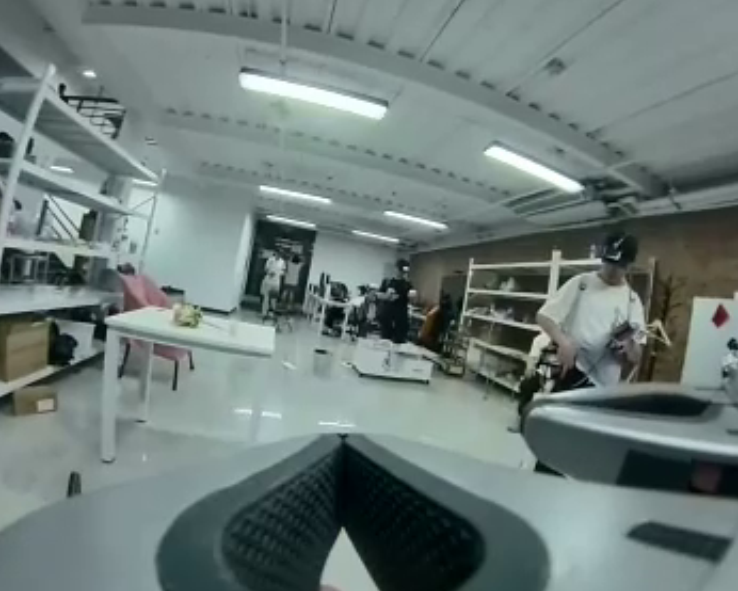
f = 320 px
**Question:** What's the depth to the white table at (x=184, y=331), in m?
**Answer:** 1.346 m

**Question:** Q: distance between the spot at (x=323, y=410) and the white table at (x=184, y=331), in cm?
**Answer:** 169.1 cm

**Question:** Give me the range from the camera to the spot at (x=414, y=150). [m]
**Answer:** 3.720 m

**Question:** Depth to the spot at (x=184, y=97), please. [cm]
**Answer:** 294.0 cm

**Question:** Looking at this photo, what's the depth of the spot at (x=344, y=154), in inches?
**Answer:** 153.1 in

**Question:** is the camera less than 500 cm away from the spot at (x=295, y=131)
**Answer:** yes

